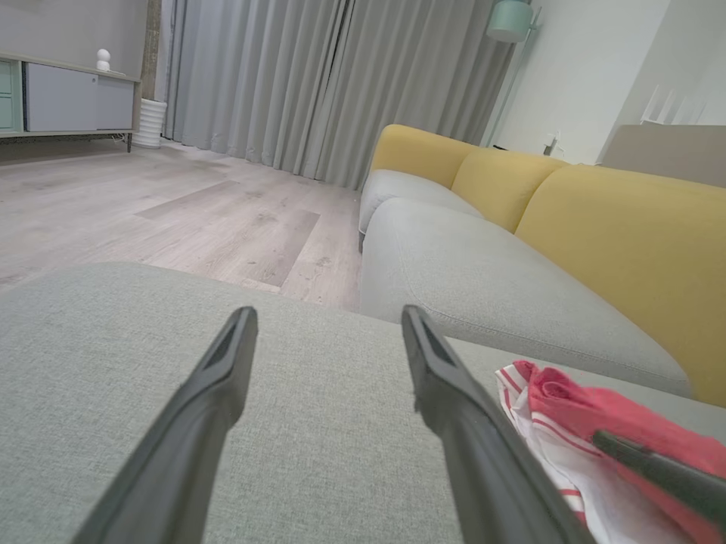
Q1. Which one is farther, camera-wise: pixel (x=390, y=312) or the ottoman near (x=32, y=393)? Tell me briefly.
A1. Measured from the camera, the farther of pixel (x=390, y=312) and the ottoman near (x=32, y=393) is pixel (x=390, y=312).

